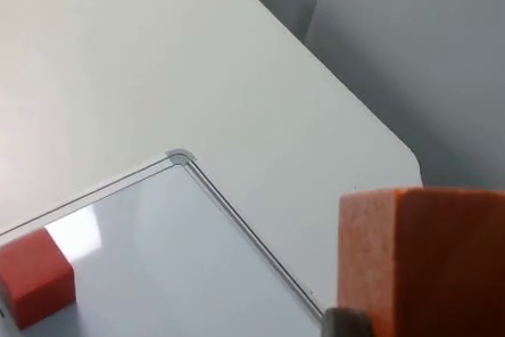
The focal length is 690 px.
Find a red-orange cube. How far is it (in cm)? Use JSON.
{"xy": [33, 276], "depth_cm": 54.2}
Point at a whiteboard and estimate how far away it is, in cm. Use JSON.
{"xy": [187, 330], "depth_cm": 59.2}
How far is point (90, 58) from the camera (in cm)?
78.3
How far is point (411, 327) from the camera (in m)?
0.10
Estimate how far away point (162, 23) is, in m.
0.84
